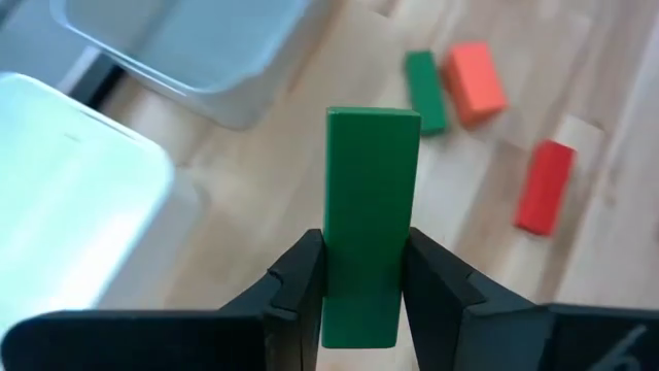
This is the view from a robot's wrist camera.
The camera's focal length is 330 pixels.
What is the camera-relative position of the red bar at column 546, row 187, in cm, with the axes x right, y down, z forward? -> (16.8, -0.1, 25.9)
